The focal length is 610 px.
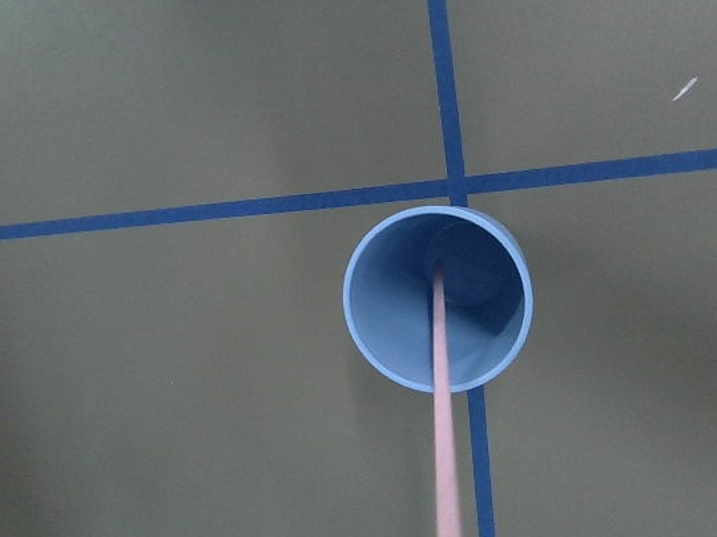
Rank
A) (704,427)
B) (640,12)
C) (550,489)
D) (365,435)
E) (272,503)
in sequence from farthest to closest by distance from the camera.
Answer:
1. (272,503)
2. (365,435)
3. (550,489)
4. (704,427)
5. (640,12)

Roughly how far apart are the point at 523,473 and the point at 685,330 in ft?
0.41

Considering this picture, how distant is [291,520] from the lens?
1.369ft

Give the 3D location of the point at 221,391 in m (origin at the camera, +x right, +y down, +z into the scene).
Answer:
(-0.092, 0.082, 0.418)

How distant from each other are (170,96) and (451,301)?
218 millimetres

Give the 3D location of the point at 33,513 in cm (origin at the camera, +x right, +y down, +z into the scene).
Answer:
(-25.2, 19.1, 49.0)

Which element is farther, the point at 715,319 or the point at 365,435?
the point at 365,435

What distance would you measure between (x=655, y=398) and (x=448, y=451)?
0.606 ft

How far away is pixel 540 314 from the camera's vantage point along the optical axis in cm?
34.3

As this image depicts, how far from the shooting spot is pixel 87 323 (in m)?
0.44

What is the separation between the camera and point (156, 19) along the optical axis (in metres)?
0.39

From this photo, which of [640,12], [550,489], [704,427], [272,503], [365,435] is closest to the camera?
[640,12]

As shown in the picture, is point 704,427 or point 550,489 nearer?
point 704,427

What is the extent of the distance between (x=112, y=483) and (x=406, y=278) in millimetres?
288

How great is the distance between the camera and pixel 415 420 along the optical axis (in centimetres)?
37.7

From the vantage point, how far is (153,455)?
1.457 feet

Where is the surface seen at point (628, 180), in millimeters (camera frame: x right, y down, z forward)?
(142, -47, 318)

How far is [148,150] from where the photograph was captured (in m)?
0.41

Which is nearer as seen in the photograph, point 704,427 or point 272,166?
point 704,427

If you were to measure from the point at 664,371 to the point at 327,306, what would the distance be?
19.5 cm

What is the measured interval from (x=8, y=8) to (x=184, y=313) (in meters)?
0.24

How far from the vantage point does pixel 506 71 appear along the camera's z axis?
0.33m

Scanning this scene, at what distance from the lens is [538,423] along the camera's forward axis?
1.161 ft
